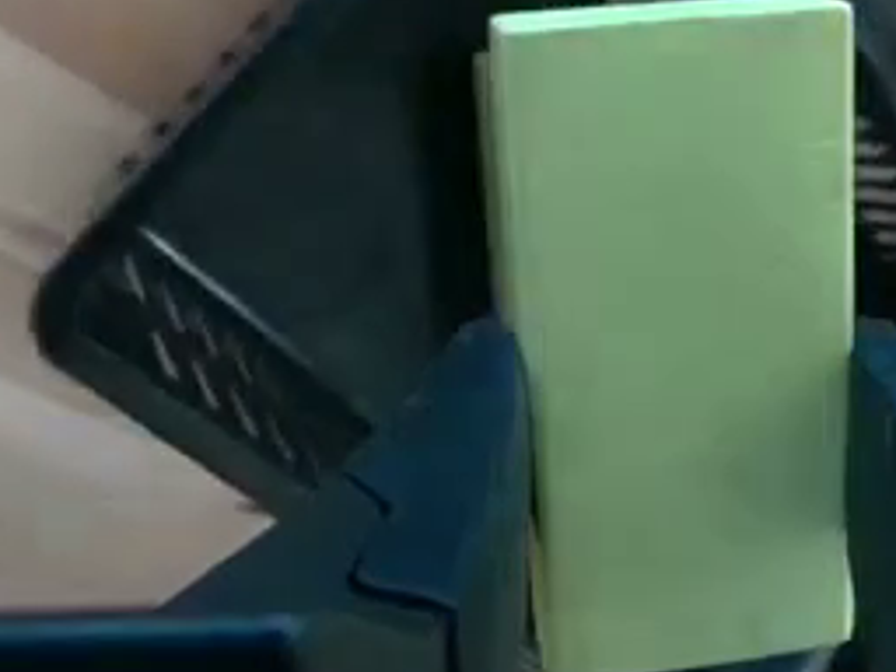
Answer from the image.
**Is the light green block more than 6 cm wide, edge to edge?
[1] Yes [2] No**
2

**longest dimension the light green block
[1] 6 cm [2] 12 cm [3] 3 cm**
1

